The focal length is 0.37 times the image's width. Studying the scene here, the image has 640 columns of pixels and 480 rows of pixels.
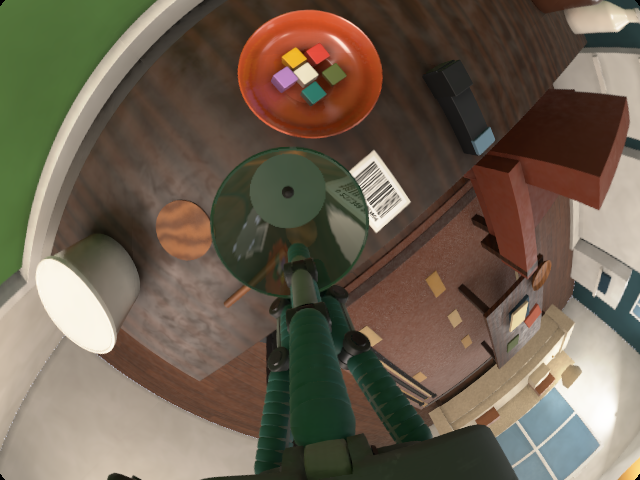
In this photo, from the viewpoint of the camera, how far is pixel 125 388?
56.40 inches

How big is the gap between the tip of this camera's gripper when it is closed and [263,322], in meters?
0.300

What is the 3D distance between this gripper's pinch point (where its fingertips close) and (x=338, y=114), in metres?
0.230

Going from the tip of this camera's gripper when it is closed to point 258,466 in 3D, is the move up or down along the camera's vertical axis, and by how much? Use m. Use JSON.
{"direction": "down", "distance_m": 0.071}

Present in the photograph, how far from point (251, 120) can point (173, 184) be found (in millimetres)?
149

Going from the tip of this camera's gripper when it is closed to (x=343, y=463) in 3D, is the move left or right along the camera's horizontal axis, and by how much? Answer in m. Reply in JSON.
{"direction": "right", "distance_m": 0.017}

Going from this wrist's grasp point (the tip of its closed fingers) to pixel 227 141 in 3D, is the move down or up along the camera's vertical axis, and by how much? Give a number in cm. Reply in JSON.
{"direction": "up", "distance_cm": 16.2}

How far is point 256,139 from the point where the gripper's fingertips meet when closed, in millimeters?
222

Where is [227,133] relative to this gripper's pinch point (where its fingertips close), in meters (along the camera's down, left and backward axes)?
(-0.172, 0.116, -0.119)

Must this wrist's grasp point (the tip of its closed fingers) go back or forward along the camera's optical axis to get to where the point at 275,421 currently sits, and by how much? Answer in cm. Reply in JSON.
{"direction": "back", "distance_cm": 9.1}

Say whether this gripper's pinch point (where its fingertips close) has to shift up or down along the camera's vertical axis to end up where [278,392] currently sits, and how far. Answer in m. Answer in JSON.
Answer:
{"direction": "down", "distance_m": 0.048}

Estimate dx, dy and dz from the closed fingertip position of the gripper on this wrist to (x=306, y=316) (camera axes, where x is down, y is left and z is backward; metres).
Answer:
(0.005, -0.008, 0.086)

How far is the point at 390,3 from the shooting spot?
0.238 meters

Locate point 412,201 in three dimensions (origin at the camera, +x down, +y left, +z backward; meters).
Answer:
(-0.065, -0.157, -0.380)

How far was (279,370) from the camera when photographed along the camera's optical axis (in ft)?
0.344

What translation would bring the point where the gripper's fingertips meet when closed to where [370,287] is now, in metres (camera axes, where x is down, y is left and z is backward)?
(0.275, -0.331, -1.289)

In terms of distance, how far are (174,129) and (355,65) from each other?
0.271m

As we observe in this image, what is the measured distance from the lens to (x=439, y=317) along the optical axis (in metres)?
1.741

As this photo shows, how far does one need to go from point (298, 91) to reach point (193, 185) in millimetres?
201

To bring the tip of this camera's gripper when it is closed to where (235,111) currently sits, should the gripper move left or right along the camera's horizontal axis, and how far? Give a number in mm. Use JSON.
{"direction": "left", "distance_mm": 104}
